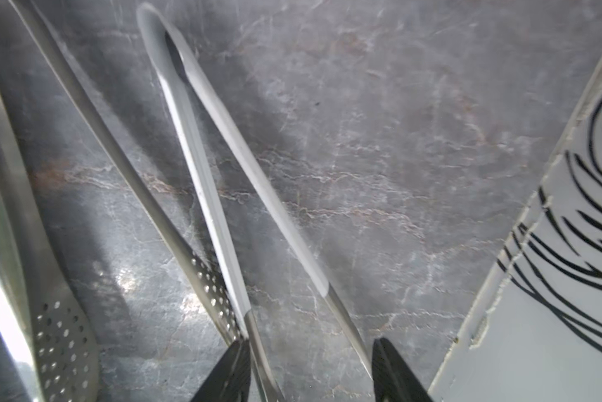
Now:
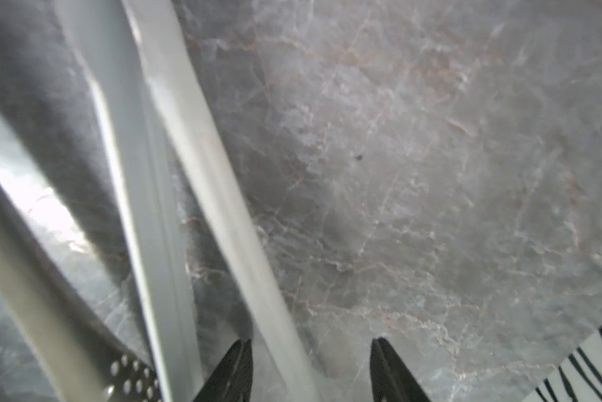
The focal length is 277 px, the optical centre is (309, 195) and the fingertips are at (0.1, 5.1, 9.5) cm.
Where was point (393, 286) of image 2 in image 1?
[361, 189]
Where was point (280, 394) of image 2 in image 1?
[302, 285]
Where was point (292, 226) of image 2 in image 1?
[286, 155]
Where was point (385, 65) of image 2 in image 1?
[320, 47]
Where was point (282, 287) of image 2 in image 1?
[287, 200]
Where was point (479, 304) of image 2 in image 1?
[427, 194]
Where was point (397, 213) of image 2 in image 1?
[350, 136]
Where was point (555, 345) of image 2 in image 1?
[497, 221]
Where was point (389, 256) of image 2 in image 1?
[353, 167]
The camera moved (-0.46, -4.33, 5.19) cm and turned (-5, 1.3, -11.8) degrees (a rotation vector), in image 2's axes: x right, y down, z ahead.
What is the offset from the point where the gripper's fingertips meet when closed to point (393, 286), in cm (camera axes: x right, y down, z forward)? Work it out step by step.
In image 1: (361, 189)
Lens distortion: small
Corrected for the turn = (361, 189) rotated by (5, -1.3, 11.8) degrees = (357, 175)
Shift in y = 175 − 286 = -111 px
Pixels from centre = 175 − 195 = -20 px
Depth = (focal length × move down − pixels from centre × move ahead) ÷ shift = (277 × (-4.33) − (-20) × 5.19) ÷ (-111) = (-1199.41 − (-103.8)) ÷ (-111) = -1095.61 ÷ (-111) = 9.9 cm
Right of the camera ≈ 3.0 cm
Down from the camera ≈ 3.0 cm
Offset = (right, down, depth) − fingertips = (3.0, 3.0, 9.9) − (0.1, 5.1, 9.5) = (2.9, -2.1, 0.4) cm
Is that point where the fingertips would close? maybe
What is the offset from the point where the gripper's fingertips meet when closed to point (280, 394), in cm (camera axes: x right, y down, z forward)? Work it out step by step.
In image 1: (302, 285)
Lens distortion: small
Corrected for the turn = (302, 285) rotated by (5, -1.3, 11.8) degrees = (281, 255)
Shift in y = 255 − 394 = -139 px
Pixels from centre = 255 − 195 = 60 px
Depth = (focal length × move down − pixels from centre × move ahead) ÷ shift = (277 × (-4.33) − 60 × 5.19) ÷ (-139) = (-1199.41 − 311.4) ÷ (-139) = -1510.81 ÷ (-139) = 10.9 cm
Right of the camera ≈ -1.1 cm
Down from the camera ≈ 7.3 cm
Offset = (right, down, depth) − fingertips = (-1.1, 7.3, 10.9) − (0.1, 5.1, 9.5) = (-1.2, 2.2, 1.4) cm
Is that point where the fingertips would close? no
